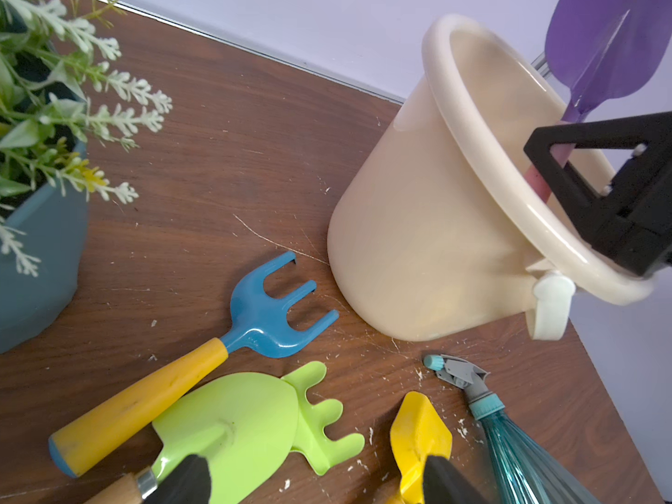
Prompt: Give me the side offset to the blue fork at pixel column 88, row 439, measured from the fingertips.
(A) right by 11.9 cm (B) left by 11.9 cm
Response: B

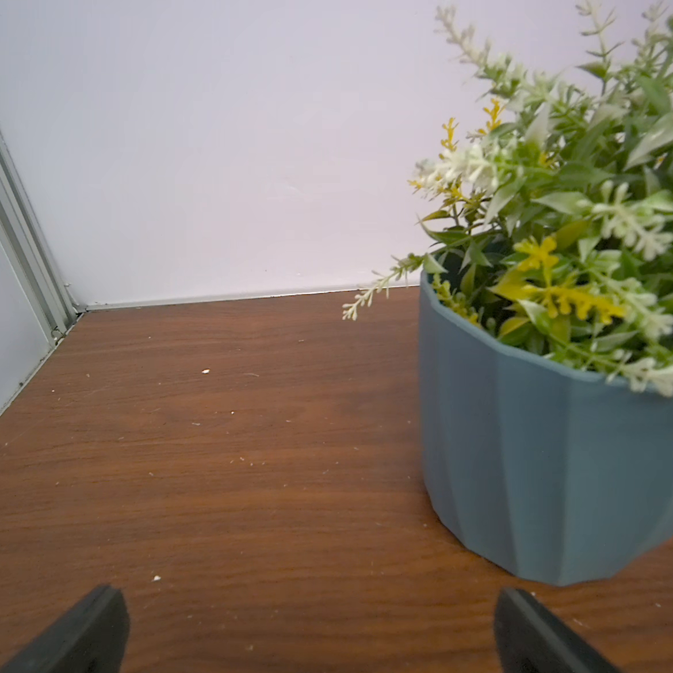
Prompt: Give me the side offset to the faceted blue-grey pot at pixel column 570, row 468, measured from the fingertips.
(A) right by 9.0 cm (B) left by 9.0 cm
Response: A

